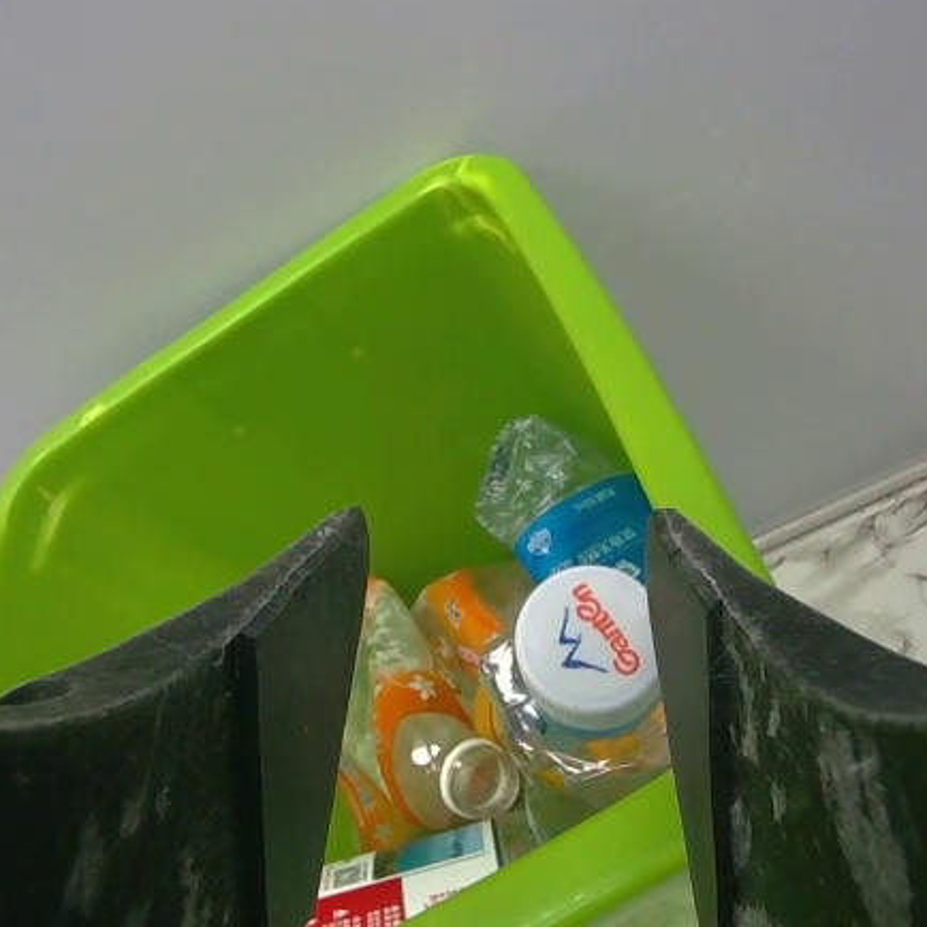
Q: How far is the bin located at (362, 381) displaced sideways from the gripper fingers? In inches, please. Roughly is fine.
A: From here, 3 inches left.
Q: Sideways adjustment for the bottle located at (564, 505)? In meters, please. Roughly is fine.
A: Maybe 0.02 meters right.
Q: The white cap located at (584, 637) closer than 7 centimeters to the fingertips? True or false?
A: true
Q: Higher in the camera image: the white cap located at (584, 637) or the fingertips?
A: The fingertips are higher in the camera image.
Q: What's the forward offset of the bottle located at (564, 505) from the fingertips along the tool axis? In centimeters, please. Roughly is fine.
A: Something like 15 centimeters.
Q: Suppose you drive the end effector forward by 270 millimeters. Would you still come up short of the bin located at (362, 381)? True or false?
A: false
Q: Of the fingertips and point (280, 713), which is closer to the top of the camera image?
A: The fingertips are nearer the top of the camera image than point (280, 713).
